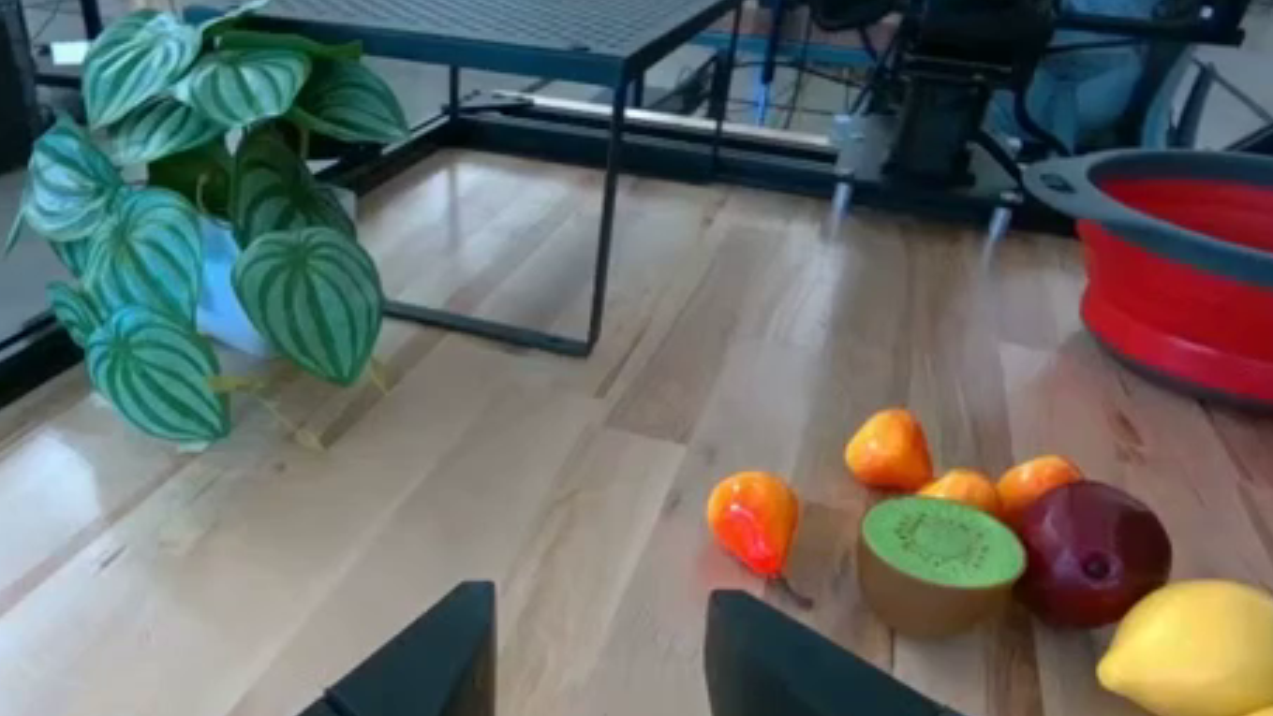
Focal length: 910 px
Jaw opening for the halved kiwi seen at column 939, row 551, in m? Approximately 0.049m
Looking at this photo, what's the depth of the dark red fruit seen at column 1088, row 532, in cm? Approximately 28.6cm
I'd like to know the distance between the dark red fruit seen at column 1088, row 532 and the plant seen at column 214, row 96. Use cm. Approximately 35.0cm
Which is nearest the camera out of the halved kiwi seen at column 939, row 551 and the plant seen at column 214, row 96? The halved kiwi
